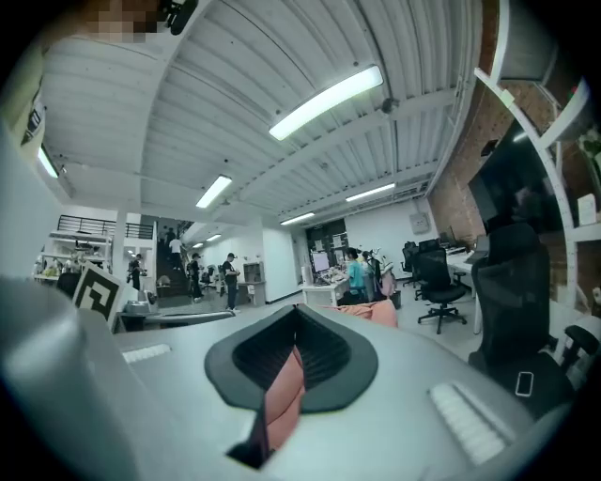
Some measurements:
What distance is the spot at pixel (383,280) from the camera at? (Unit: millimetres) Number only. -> 1826
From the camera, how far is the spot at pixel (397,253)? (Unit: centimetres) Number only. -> 414.1
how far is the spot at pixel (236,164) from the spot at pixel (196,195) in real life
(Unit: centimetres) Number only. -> 153.2
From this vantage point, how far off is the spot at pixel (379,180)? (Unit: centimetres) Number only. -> 317.2
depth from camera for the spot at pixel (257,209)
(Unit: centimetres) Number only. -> 435.1
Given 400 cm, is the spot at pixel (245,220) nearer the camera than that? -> no
